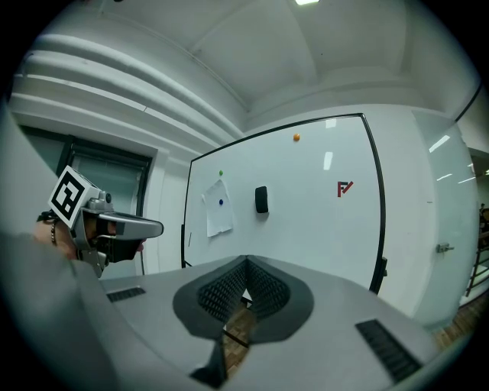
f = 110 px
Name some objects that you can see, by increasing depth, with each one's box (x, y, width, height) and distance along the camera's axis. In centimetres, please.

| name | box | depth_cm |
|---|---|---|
| whiteboard | [182, 114, 203, 175] | 41.3 |
| black whiteboard eraser | [255, 186, 13, 27] | 48.6 |
| white paper sheet | [202, 179, 31, 58] | 66.0 |

